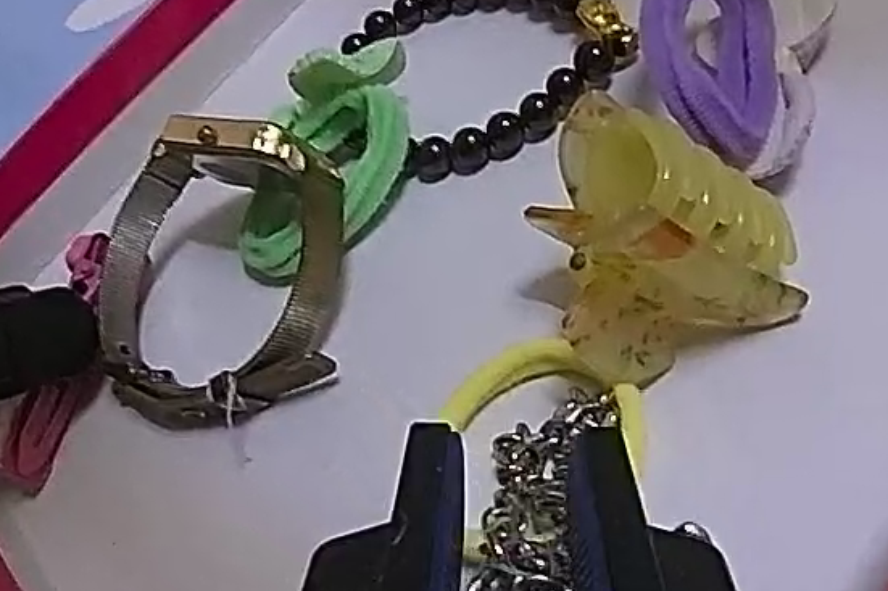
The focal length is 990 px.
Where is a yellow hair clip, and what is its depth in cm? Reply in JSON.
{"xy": [676, 237], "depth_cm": 13.7}
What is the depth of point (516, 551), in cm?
13.9
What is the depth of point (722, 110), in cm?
16.1
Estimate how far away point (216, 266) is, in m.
0.21
